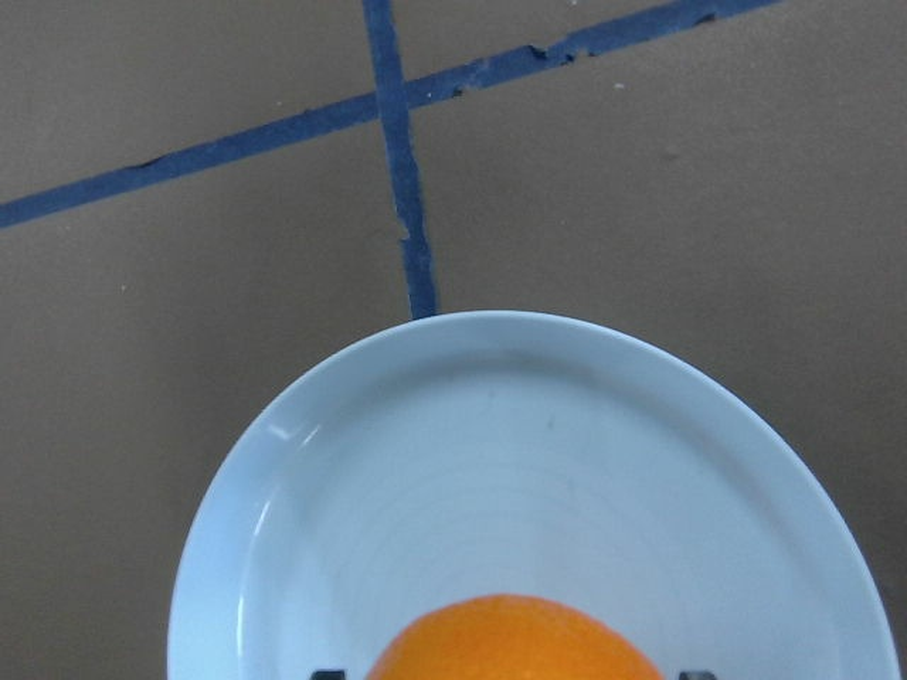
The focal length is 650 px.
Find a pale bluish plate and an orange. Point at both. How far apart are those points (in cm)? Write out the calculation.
Pale bluish plate: at (471, 454), depth ≈ 19.2 cm
Orange: at (496, 636), depth ≈ 13.2 cm
Gap across the image ≈ 2.6 cm
Depth gap = 19.2 − 13.2 = 6.0 cm
Total distance = √(gap across the image² + depth gap²) = √(2.6² + 6.0²) = 6.5 cm
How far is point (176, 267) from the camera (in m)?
0.231
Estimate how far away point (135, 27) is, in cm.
24.8
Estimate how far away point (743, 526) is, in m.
0.169
